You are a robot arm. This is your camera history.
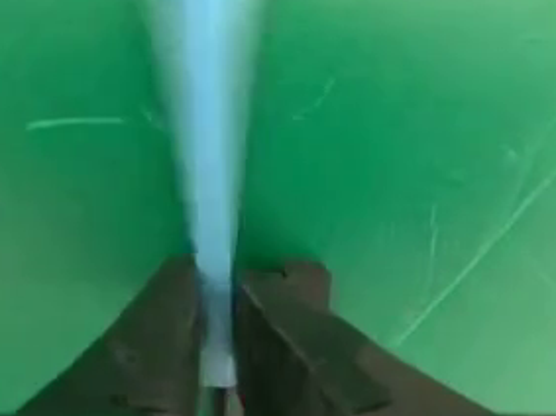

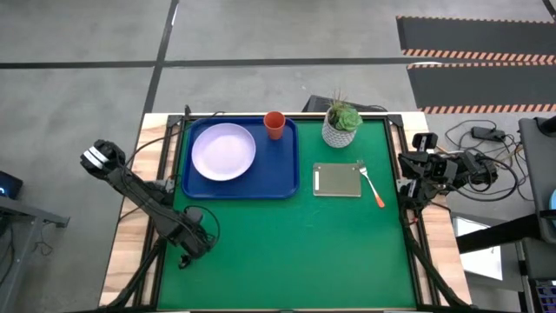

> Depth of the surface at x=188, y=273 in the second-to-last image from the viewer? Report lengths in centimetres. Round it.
10 cm.
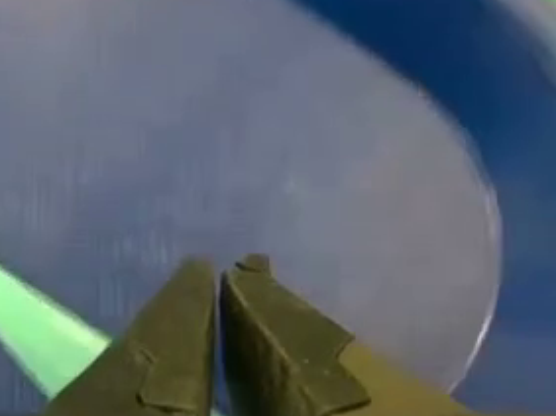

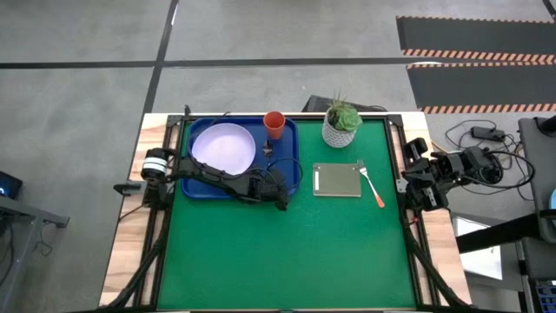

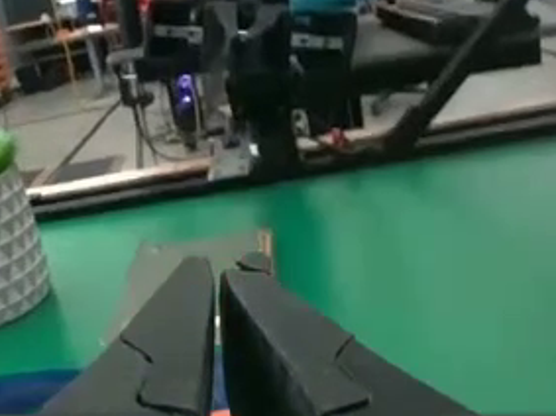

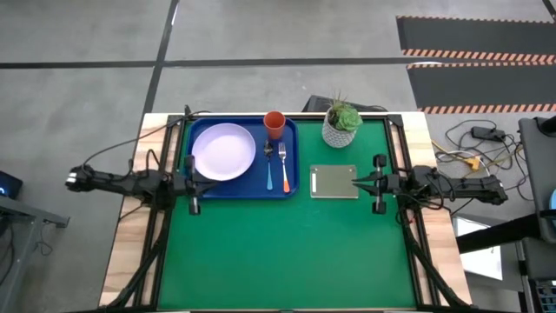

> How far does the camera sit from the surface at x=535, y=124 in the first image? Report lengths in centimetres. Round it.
11 cm.
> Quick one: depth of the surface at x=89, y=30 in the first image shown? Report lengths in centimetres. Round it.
9 cm.
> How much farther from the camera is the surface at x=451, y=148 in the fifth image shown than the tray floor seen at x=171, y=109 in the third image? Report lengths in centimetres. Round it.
62 cm.
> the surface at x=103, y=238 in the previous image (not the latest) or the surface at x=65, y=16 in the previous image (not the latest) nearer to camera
The surface at x=103, y=238 in the previous image (not the latest).
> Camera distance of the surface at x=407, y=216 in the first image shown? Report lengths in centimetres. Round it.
11 cm.
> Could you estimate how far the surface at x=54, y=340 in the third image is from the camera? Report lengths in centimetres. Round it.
12 cm.
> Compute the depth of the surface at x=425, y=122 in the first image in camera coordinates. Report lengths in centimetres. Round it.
11 cm.
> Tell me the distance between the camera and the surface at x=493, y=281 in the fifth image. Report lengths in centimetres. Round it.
50 cm.
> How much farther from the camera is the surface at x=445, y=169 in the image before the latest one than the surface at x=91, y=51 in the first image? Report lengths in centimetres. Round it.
62 cm.
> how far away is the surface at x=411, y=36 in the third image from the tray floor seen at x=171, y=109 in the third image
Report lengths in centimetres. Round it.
5 cm.
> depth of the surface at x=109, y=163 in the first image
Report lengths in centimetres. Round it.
10 cm.
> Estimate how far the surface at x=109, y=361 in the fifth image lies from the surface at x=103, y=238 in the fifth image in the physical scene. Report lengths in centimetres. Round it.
65 cm.
